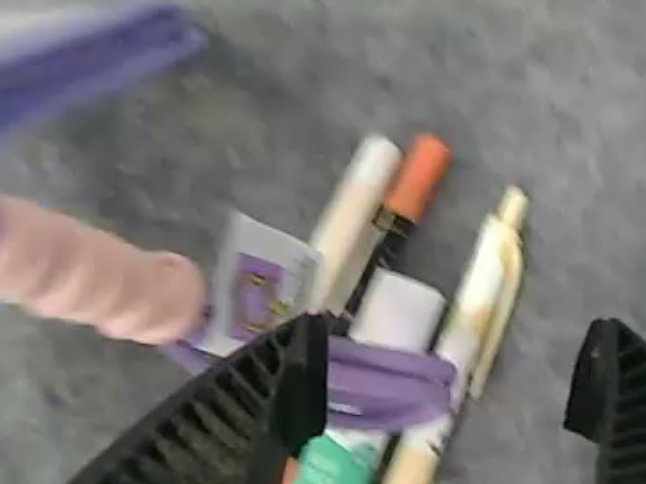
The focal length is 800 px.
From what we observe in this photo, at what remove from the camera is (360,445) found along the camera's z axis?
21.1cm

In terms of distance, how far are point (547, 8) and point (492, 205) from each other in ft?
0.219

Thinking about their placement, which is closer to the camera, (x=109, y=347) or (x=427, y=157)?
(x=427, y=157)

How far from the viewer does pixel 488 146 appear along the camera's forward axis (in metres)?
0.238

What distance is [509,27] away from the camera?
0.805ft

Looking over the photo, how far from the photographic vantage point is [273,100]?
26.3 cm

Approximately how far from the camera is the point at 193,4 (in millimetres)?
281

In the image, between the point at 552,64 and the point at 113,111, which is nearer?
the point at 552,64

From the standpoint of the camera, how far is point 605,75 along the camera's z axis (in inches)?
9.15

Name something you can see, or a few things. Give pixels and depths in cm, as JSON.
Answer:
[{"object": "orange-capped marker", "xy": [417, 171], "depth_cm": 23.3}, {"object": "white pen", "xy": [353, 194], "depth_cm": 23.6}, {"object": "purple strap", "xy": [379, 376], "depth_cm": 19.3}, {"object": "green-labelled stick", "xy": [340, 477], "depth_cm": 21.2}, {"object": "cream pen", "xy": [474, 308], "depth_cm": 21.6}]

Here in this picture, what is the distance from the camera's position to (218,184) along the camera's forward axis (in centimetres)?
26.1

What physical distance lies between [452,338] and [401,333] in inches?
0.58

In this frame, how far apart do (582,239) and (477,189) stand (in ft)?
0.111

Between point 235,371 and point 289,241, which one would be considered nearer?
point 235,371

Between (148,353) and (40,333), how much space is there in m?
0.038

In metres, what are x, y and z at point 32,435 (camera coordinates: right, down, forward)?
(-0.088, 0.059, 0.258)

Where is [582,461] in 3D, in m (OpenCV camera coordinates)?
(0.069, 0.058, 0.209)

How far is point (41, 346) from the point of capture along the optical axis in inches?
10.42
